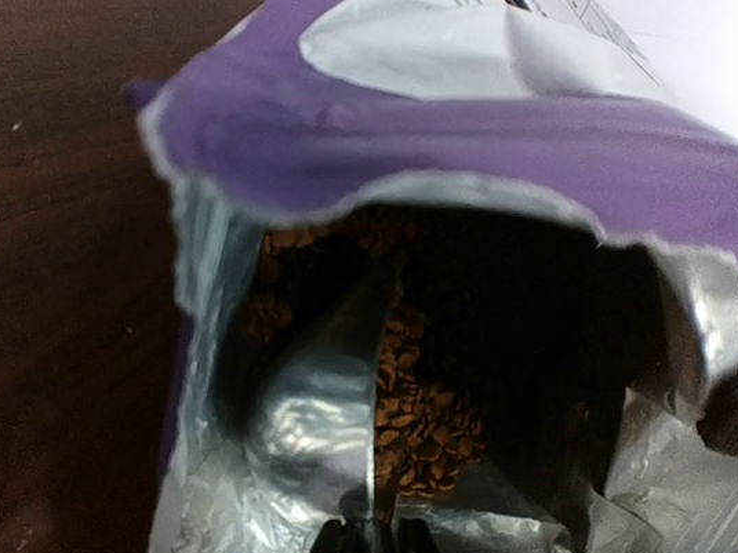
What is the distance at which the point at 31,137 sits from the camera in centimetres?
10.8

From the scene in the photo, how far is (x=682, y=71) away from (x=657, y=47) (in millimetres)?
46

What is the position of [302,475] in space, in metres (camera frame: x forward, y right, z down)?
(0.093, -0.014, 0.043)

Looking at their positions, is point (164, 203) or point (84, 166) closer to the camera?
point (84, 166)

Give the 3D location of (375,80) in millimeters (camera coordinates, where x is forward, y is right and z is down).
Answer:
(64, 1, -29)

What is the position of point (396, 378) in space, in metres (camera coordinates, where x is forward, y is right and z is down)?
(0.168, 0.010, 0.037)

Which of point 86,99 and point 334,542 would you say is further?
point 86,99

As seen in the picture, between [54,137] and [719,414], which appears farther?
[54,137]

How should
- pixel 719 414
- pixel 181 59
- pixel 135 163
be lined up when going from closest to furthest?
pixel 719 414
pixel 135 163
pixel 181 59

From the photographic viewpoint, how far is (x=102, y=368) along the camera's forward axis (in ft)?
0.37

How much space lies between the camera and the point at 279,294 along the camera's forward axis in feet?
0.50

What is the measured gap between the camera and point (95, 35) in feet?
0.43

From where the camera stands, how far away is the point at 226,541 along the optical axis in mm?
112

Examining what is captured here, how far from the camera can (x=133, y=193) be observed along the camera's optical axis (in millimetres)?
134

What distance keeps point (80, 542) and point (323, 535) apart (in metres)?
0.07

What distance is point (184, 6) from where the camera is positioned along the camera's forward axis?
0.17m

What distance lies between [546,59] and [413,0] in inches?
1.28

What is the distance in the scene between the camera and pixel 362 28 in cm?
6.6

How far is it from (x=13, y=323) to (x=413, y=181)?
11.6cm

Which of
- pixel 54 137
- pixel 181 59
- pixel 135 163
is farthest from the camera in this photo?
pixel 181 59

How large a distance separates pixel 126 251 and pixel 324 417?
0.269ft

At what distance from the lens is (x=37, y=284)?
0.10 metres

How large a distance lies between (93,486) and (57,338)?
0.04 metres
